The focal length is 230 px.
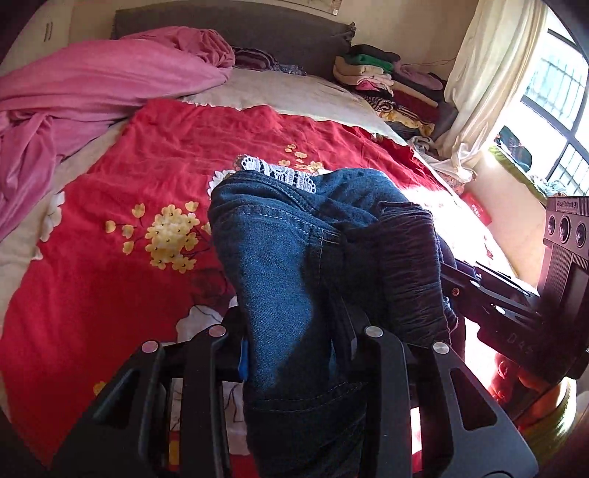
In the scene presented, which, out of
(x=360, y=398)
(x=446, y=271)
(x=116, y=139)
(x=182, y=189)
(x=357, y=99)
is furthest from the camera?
(x=357, y=99)

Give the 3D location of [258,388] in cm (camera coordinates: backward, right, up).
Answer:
(-7.5, -1.4, -6.2)

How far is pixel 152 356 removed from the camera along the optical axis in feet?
0.191

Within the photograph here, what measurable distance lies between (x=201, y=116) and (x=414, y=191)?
507mm

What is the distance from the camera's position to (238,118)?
1.507 feet

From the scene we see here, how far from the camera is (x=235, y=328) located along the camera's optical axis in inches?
3.33

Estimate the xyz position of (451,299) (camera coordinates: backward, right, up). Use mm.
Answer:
(-106, 93, -38)

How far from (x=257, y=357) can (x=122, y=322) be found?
15.4 centimetres

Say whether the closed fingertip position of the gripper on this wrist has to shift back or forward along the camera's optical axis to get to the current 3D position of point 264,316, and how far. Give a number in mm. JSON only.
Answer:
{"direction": "back", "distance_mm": 39}

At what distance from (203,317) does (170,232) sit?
0.337 ft

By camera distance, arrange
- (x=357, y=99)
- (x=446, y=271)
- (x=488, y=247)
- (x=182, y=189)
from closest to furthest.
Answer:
(x=446, y=271)
(x=182, y=189)
(x=488, y=247)
(x=357, y=99)

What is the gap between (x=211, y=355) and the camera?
6.4cm

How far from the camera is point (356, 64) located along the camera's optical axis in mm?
1320

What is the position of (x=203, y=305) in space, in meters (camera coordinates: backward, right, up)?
(-0.183, -0.080, -0.062)

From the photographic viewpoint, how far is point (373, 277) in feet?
0.371

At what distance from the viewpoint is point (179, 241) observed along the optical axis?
217 millimetres

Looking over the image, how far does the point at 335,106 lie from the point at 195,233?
35.20 inches

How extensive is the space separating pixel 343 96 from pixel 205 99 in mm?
826

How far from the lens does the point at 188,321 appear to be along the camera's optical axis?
16.9cm

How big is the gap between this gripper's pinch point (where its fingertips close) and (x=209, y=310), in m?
0.095

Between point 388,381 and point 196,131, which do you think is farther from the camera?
point 196,131

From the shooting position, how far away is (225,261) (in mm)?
111

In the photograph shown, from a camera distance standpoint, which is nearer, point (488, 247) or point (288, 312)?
point (288, 312)

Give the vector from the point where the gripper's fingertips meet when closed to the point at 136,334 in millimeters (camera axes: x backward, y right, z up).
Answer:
(-15, -133, -49)

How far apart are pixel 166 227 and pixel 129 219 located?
5.1 cm

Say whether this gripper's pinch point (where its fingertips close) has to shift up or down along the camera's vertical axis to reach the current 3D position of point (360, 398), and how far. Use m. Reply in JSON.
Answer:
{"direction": "down", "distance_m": 0.037}

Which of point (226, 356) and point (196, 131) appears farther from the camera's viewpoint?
point (196, 131)
